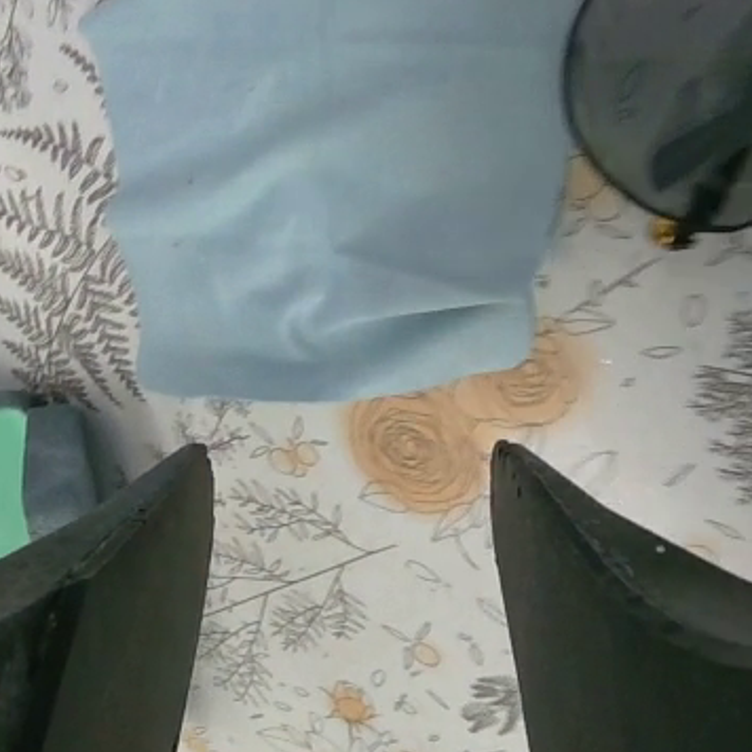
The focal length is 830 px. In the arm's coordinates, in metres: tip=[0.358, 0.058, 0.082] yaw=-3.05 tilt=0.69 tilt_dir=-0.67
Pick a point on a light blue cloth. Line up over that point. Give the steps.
Light blue cloth: at (332, 85)
Spot straight below the gripper: (493, 338)
Error right in the image ~ -0.042 m
Error up in the image ~ 0.058 m
Image right, in the arm's axes = (cos(yaw), sin(yaw)) = (cos(-3.05), sin(-3.05)) = (-0.996, -0.091)
Image up, in the arm's axes = (-sin(yaw), cos(yaw)) = (0.091, -0.996)
Move = error right * image right + error up * image up = -0.042 * (-0.996, -0.091) + 0.058 * (0.091, -0.996) = (0.047, -0.054) m
Goal = tip + move = (0.358, 0.058) + (0.047, -0.054) = (0.405, 0.004) m
Length of the move = sqrt(0.047**2 + (-0.054)**2) = 0.072 m
Lined up before moving (within 0.02 m)? 0.072 >= 0.02, so no
